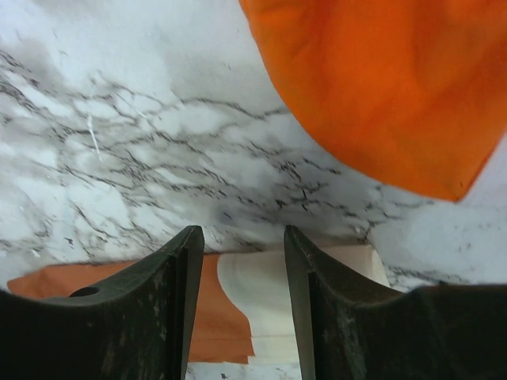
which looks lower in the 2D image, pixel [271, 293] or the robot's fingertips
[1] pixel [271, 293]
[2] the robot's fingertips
1
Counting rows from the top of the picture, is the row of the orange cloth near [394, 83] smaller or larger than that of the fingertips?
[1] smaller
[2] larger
1
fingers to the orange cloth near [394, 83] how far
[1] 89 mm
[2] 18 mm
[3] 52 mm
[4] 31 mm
1
